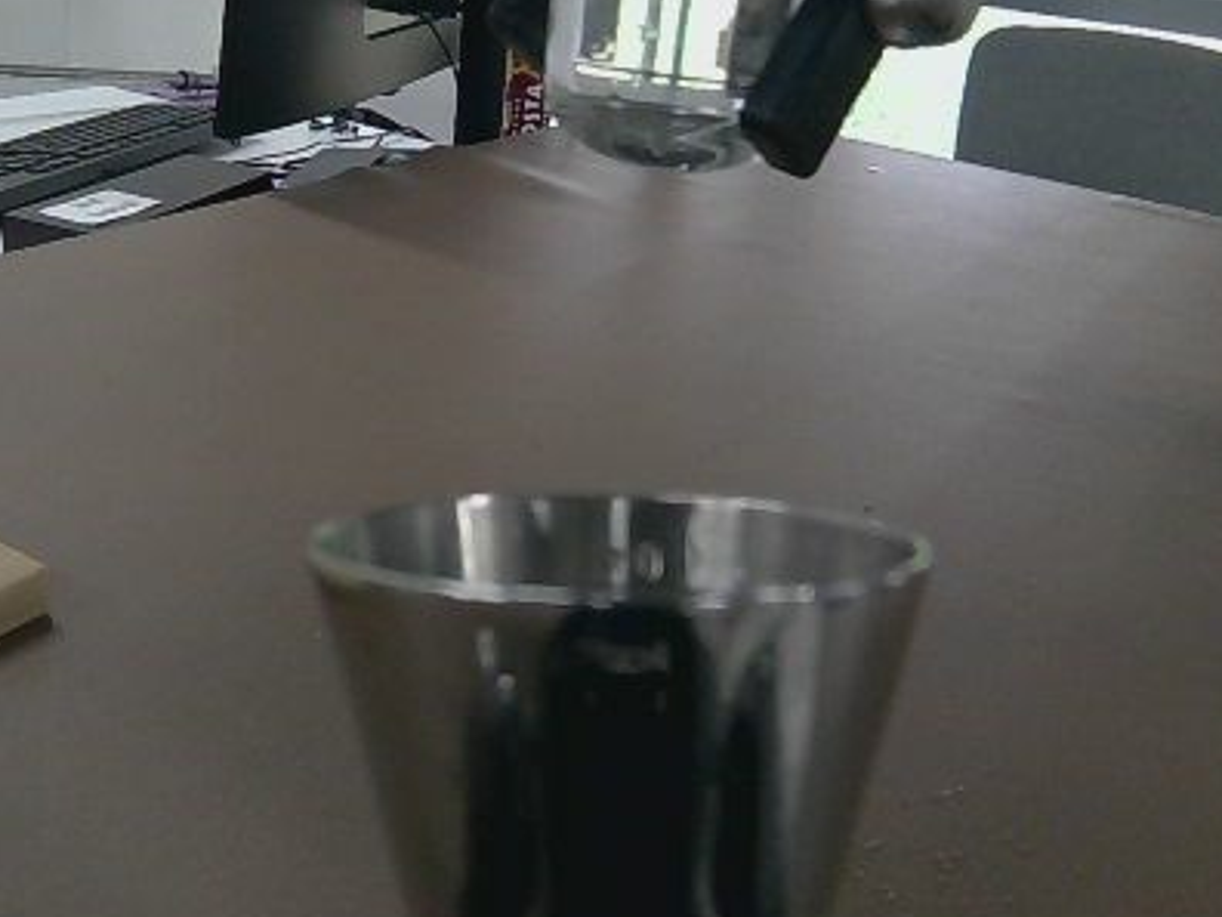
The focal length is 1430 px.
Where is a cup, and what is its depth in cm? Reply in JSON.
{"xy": [624, 696], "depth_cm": 12.4}
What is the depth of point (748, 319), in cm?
79.9
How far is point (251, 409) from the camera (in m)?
0.622
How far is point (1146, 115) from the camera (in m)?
2.083
